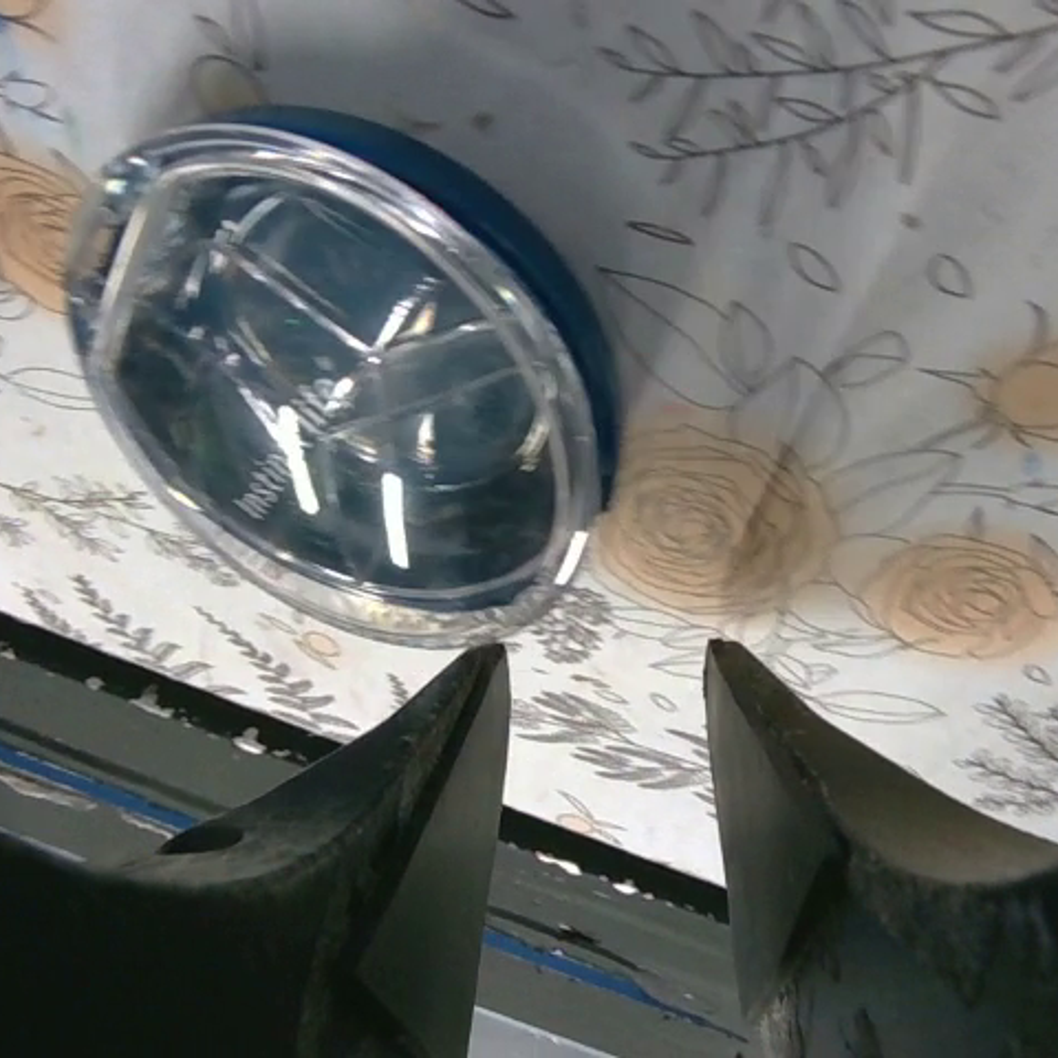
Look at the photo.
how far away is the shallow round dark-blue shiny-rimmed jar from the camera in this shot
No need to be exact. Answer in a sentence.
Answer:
The shallow round dark-blue shiny-rimmed jar sits 122 mm from the camera.
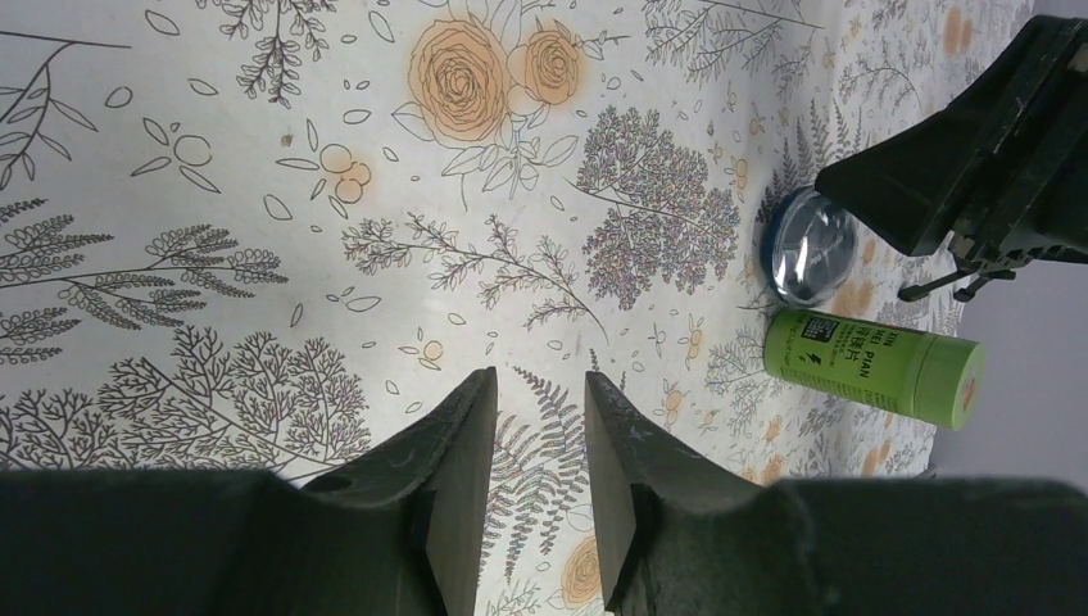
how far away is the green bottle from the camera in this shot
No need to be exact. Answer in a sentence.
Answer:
The green bottle sits 297 mm from the camera.
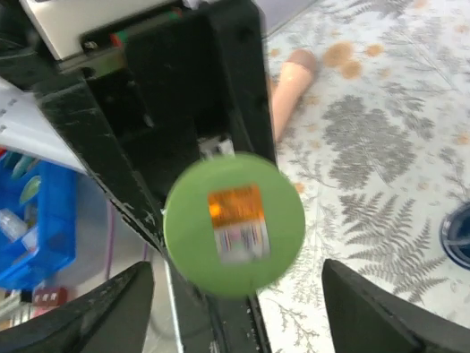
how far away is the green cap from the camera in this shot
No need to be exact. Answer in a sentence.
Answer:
The green cap sits 143 mm from the camera.
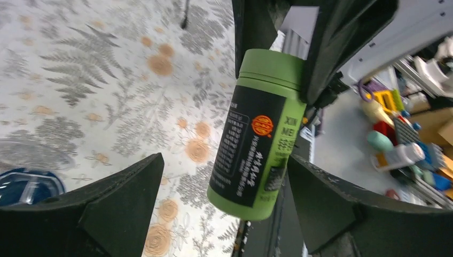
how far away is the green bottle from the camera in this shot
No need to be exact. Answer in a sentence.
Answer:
The green bottle sits 137 mm from the camera.
